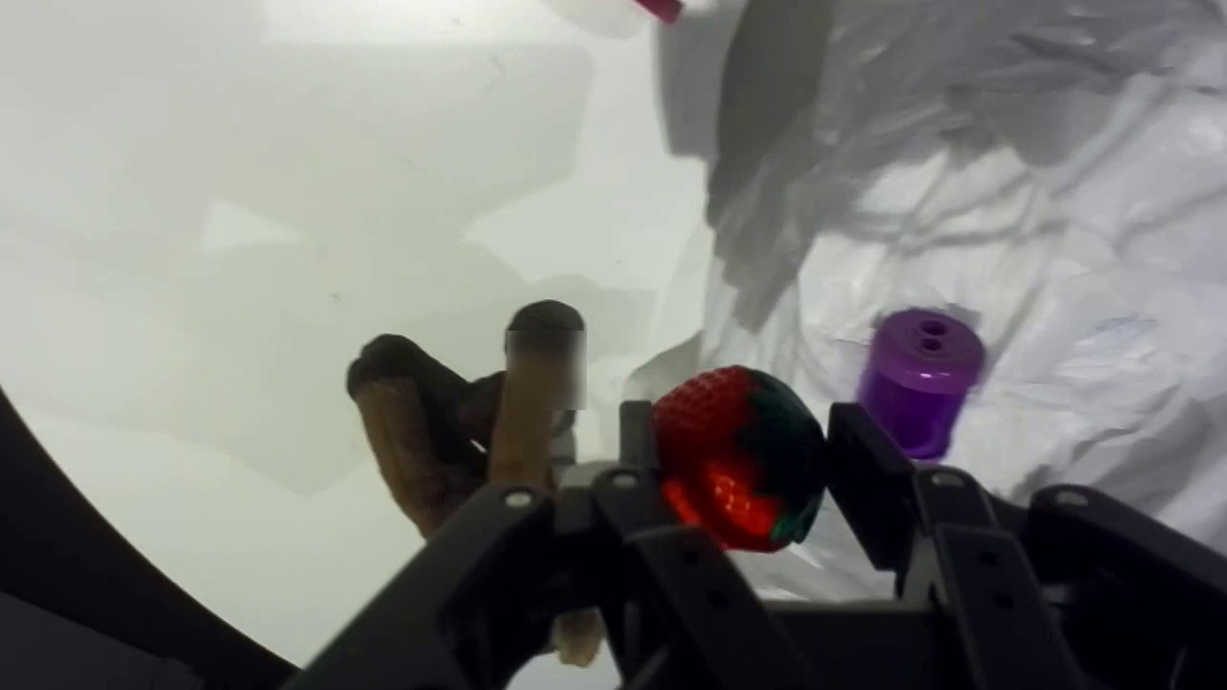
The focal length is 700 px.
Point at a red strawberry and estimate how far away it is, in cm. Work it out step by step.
Position in the image: (725, 470)
Edge pixels: (731, 366), (752, 551)
Span in the image = √((752 - 731)² + (551 - 366)²) = 186 px
Physical span ≈ 4.4 cm
Depth = focal length × physical span / span in the image = 700 × 4.4 / 186 = 16.6 cm
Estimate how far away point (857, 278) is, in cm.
30.4
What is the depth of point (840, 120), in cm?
26.0
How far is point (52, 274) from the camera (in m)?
0.304
